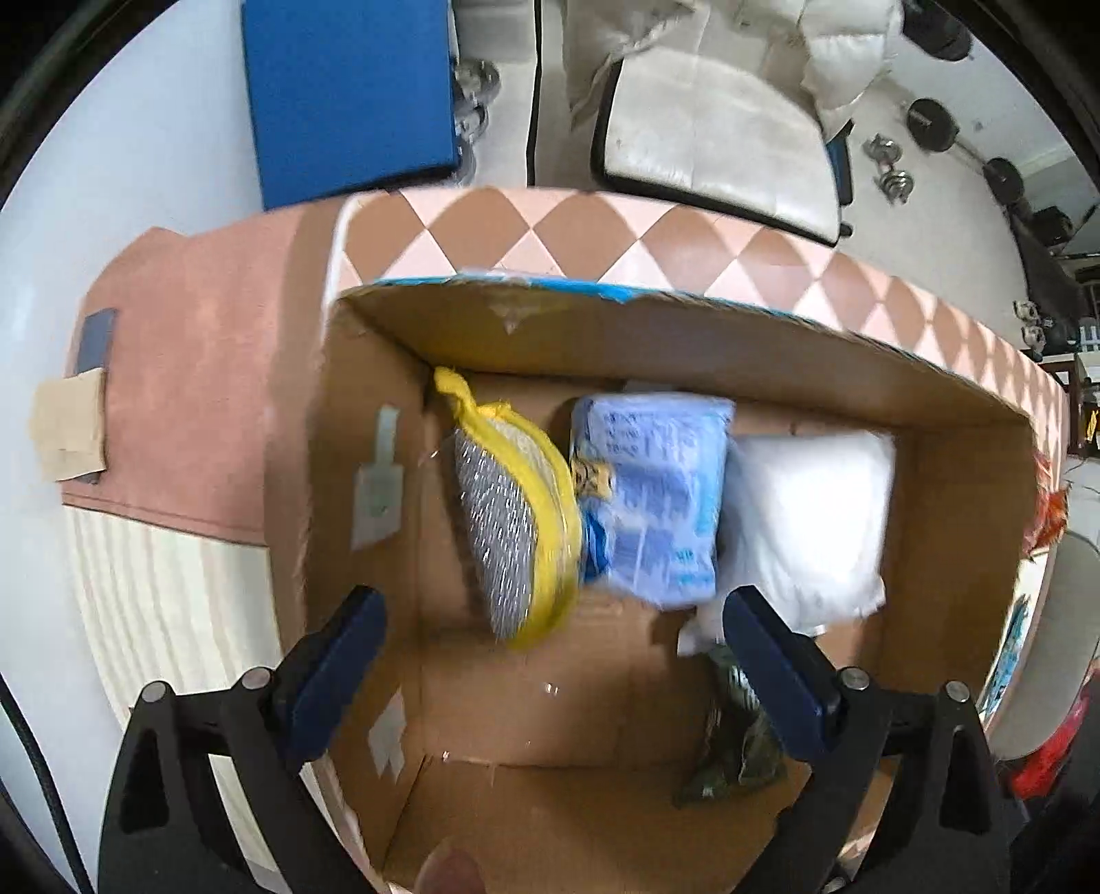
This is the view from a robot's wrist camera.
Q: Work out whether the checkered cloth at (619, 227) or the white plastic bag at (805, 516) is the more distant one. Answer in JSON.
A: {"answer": "checkered cloth"}
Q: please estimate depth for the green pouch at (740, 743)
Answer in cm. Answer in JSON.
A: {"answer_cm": 17.6}
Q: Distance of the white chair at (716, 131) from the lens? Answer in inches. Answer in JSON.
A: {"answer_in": 19.4}
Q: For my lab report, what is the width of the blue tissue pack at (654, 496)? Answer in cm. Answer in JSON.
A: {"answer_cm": 6.3}
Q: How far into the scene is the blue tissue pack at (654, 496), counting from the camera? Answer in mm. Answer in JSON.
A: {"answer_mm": 174}
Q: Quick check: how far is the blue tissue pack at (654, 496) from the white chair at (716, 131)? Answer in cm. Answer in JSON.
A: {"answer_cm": 68.4}
